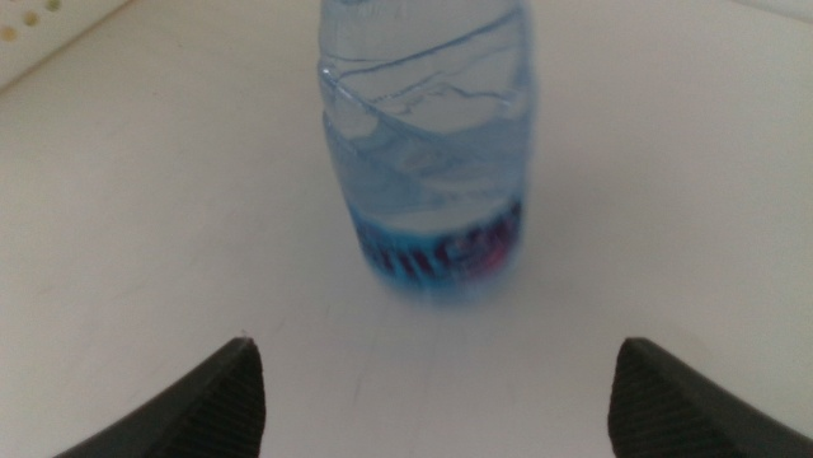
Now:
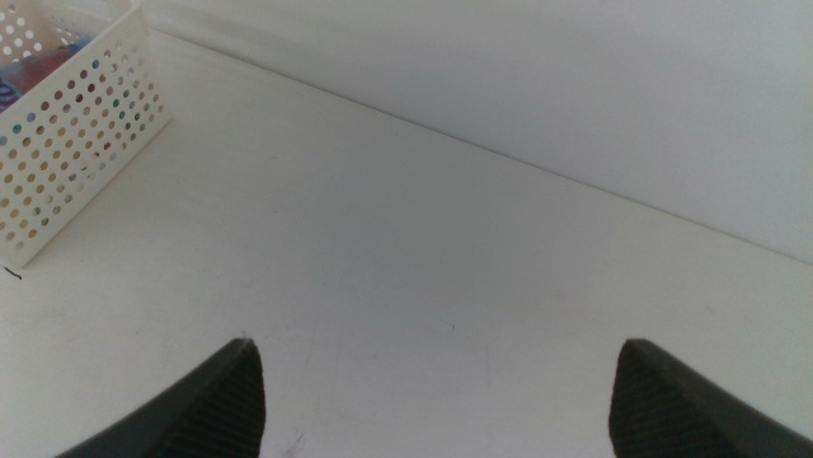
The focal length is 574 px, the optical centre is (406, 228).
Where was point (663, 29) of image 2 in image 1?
out of view
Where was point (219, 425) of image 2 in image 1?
on the gripper
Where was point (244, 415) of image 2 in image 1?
on the gripper
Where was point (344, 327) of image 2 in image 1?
[443, 335]
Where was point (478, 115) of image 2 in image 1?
out of view
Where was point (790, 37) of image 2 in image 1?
out of view
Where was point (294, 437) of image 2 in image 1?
out of view
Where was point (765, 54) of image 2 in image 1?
out of view
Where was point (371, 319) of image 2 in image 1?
[503, 324]
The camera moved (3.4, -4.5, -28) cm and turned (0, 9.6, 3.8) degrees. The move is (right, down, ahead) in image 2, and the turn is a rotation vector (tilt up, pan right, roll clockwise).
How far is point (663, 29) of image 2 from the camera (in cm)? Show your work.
Match in image 1: out of view, so can't triangulate
Estimated depth ~ 46.0 cm
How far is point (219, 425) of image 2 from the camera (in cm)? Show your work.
Match in image 1: it moves with the camera, so can't triangulate
Estimated depth ~ 9.6 cm
